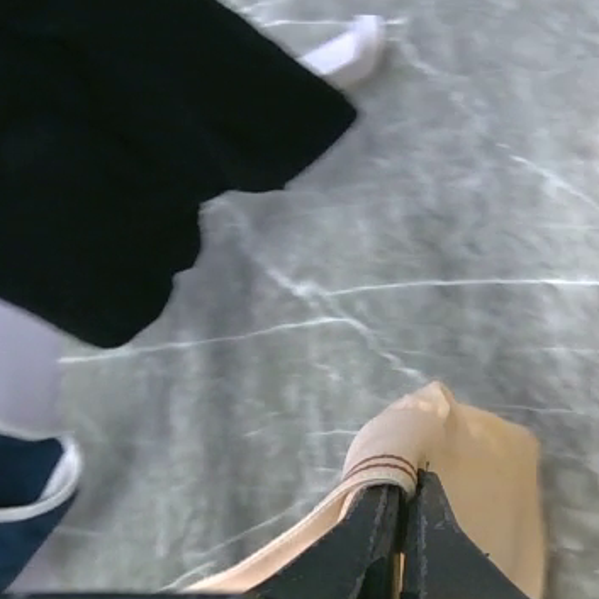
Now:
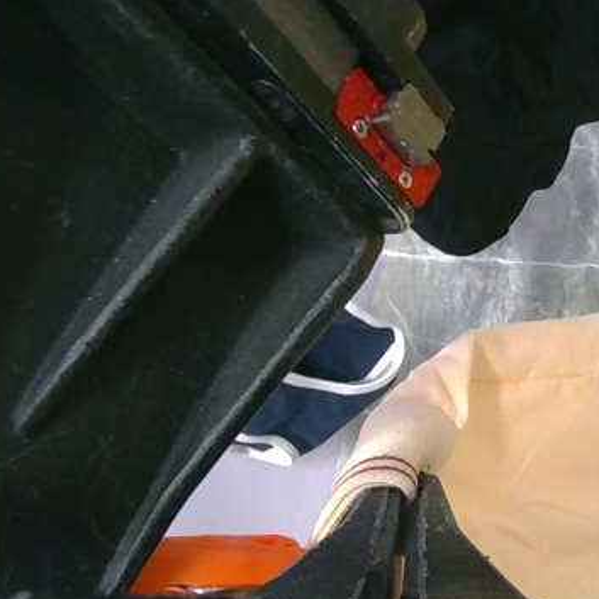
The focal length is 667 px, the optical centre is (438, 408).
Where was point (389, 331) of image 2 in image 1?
[54, 443]
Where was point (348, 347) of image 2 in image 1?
[13, 466]
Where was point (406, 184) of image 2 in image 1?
moved
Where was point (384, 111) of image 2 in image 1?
out of view
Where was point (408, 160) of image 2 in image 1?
moved
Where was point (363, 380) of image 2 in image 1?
[39, 500]
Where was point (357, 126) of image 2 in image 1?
out of view
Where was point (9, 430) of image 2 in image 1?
out of view
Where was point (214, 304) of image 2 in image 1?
out of view
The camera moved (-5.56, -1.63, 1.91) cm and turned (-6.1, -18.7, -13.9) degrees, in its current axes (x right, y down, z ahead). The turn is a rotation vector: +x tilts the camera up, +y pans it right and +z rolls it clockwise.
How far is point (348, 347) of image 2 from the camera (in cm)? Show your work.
In image 1: (13, 466)
Lens distortion: too large to triangulate
Depth by eye ≈ 43.6 cm
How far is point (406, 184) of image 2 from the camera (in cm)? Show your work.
In image 1: it moved, so can't triangulate
Depth by eye ≈ 9.6 cm
